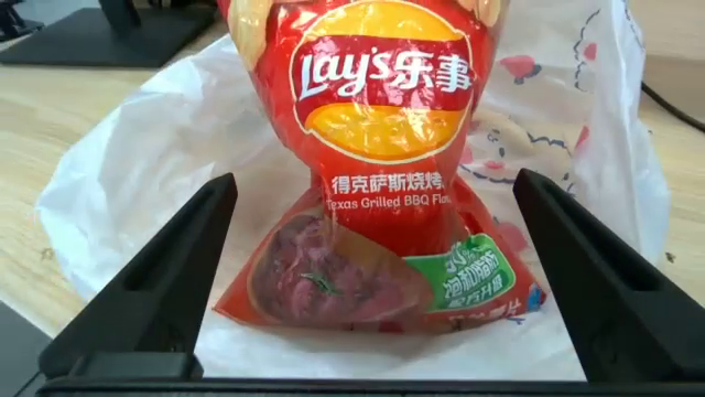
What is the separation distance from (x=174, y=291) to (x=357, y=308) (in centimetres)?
7.4

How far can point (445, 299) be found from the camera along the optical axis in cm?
14.0

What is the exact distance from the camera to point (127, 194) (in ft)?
0.522

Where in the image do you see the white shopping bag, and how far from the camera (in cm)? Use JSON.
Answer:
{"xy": [133, 211], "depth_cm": 16.0}

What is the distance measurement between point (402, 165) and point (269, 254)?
7.1cm

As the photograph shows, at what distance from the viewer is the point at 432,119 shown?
0.437ft

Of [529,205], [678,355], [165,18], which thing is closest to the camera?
[678,355]

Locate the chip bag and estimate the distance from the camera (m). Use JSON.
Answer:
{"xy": [381, 178], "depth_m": 0.125}

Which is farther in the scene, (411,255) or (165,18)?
(165,18)

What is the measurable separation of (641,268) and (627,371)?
0.023m

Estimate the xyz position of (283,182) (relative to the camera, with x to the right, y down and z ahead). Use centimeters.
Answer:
(-4.8, -1.2, 25.3)

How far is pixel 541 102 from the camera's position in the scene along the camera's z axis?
0.258 m

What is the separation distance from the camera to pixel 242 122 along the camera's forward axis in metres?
0.236

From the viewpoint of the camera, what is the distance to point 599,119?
0.169m

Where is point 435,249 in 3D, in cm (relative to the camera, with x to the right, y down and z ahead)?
(3.1, 1.8, 13.2)

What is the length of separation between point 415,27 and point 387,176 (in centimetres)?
6.6

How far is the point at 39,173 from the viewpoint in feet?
0.967

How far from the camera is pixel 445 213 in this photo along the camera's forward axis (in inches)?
5.17

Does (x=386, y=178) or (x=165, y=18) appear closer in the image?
(x=386, y=178)
